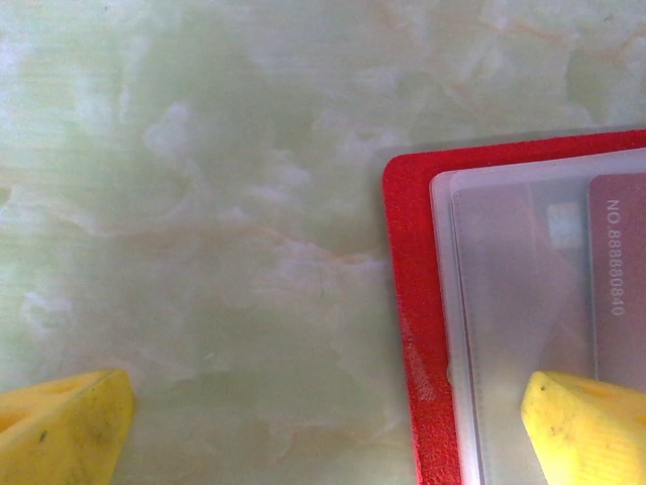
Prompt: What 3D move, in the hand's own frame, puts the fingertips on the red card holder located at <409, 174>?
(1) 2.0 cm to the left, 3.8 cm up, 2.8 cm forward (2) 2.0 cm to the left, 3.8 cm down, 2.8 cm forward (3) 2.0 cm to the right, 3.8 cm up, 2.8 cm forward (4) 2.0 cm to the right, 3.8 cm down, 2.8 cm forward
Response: (3)

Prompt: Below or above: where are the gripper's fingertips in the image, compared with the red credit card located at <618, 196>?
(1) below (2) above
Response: (1)

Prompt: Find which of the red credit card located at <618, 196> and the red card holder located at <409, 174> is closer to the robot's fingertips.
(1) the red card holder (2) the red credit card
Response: (1)

